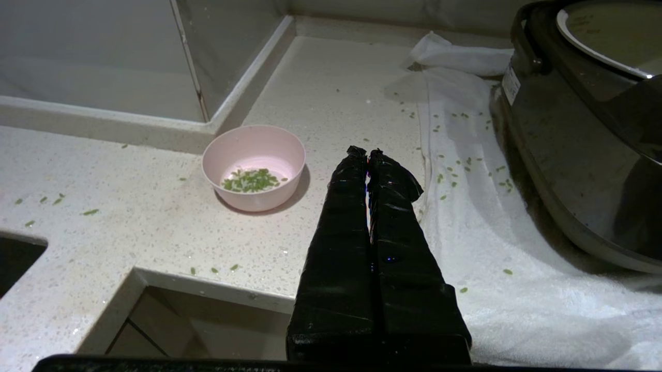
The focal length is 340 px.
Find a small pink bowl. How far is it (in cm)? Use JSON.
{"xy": [256, 146], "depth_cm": 44.2}
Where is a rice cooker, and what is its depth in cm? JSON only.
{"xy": [582, 84], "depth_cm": 30.3}
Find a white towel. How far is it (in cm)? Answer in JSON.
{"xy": [566, 313], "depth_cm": 31.9}
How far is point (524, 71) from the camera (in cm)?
39.2
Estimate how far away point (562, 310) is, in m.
0.321
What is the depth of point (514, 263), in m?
0.356
